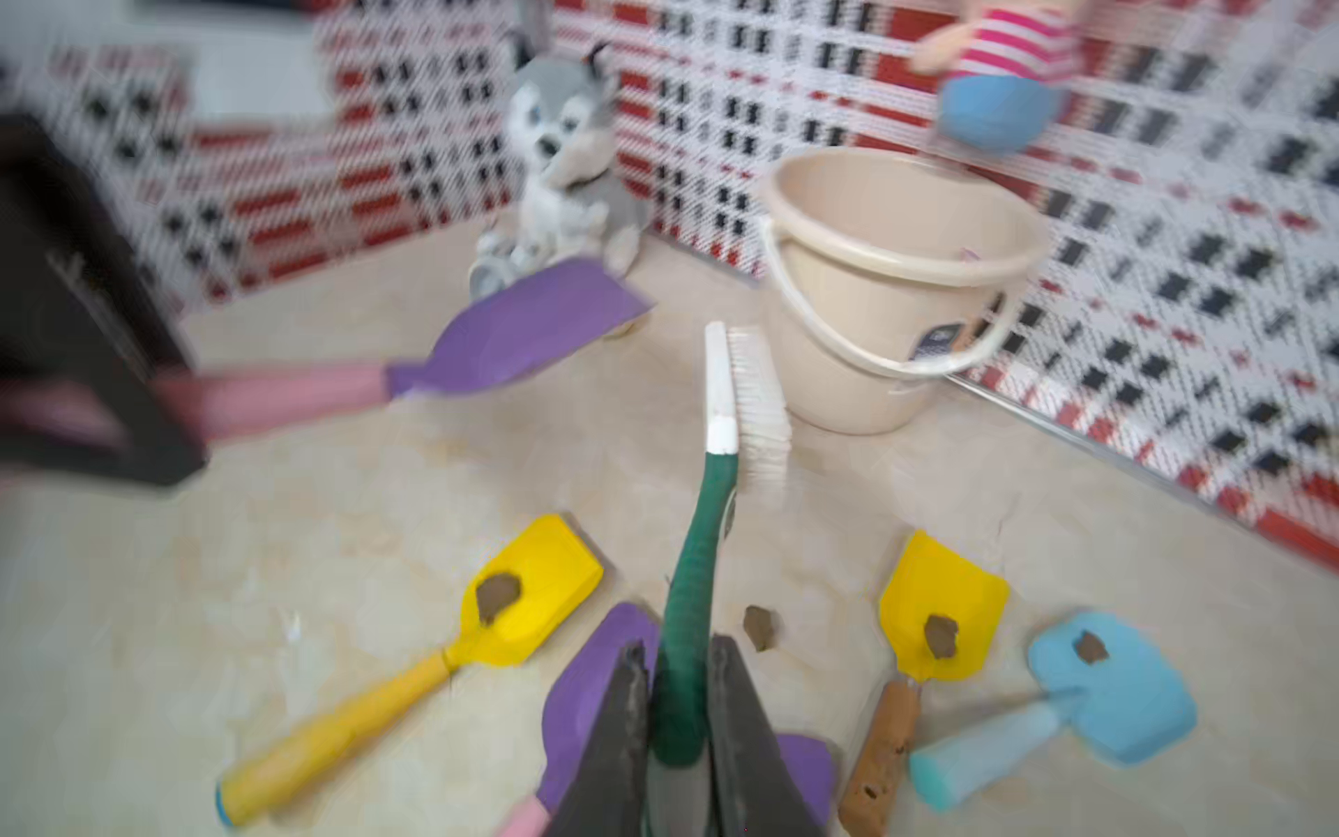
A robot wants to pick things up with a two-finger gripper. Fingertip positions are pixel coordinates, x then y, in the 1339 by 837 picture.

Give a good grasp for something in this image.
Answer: [[746, 598], [768, 671]]

